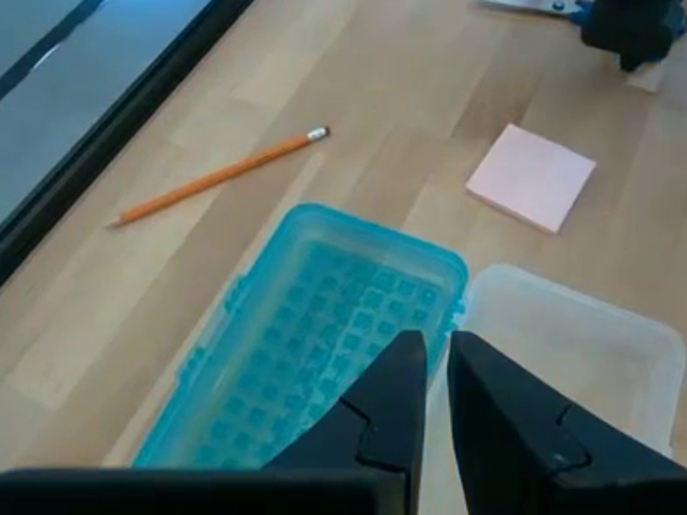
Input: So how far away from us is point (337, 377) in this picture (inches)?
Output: 14.3 inches
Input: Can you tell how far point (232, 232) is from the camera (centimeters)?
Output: 43.5 centimeters
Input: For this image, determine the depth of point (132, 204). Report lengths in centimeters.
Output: 45.6 centimeters
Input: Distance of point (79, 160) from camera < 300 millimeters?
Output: no
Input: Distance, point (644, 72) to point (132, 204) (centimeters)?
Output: 44.7 centimeters
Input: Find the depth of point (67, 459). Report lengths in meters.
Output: 0.362 meters
